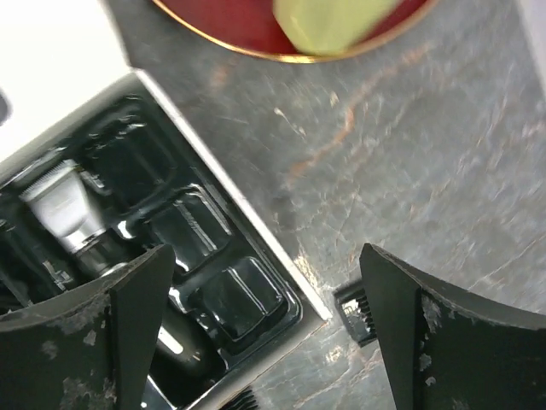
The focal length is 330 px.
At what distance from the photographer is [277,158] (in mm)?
278

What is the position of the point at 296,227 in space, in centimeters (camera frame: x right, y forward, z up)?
(2.1, 28.0, -1.8)

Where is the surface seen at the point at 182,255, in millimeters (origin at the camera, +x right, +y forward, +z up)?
(-60, 225, -34)

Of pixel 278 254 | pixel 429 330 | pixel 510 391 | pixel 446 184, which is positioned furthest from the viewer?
pixel 446 184

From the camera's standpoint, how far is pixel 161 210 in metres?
0.224

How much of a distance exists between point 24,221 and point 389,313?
0.231 m

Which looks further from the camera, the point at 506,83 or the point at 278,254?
the point at 506,83

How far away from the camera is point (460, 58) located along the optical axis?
0.942ft

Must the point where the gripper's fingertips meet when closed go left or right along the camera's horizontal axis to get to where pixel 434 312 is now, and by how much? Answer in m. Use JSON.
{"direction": "right", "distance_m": 0.044}

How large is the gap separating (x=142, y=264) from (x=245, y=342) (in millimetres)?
136

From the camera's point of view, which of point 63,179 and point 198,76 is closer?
point 63,179

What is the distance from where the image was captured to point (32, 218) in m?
0.220

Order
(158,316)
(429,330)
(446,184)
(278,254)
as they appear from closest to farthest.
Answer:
(429,330)
(158,316)
(278,254)
(446,184)

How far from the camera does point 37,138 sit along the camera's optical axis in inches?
8.22

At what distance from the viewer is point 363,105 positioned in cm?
28.2

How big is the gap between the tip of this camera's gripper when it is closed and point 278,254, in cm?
7.3

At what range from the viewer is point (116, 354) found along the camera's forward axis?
9.5 cm

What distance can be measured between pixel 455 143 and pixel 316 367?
22.9 cm

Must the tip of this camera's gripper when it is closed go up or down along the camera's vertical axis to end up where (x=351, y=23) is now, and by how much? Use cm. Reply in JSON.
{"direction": "up", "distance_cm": 13.0}

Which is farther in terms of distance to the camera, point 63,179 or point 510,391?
point 63,179

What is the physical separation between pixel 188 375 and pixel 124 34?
0.263 m

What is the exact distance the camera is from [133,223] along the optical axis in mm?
222

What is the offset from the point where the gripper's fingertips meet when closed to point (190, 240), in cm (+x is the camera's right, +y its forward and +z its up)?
(-5.3, 7.7, -0.3)

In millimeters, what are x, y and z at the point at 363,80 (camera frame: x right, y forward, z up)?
(78, 281, 106)

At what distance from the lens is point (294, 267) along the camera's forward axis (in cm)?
22.3

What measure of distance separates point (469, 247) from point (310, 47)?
21.7cm

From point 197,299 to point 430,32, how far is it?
0.949ft
